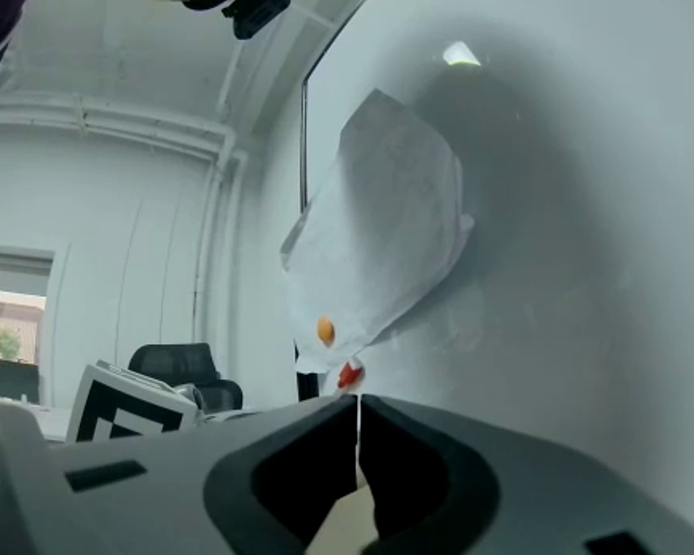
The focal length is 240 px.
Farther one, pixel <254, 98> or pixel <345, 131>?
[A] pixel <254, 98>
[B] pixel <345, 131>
[A] pixel <254, 98>
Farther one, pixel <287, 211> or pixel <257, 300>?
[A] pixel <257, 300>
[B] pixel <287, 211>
[A] pixel <257, 300>
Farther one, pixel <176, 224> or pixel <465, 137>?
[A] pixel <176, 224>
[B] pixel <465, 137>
[A] pixel <176, 224>
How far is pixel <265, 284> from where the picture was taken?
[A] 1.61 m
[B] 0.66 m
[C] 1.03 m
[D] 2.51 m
[A] 1.61 m
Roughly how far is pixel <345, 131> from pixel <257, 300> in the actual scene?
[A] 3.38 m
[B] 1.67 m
[B] 1.67 m
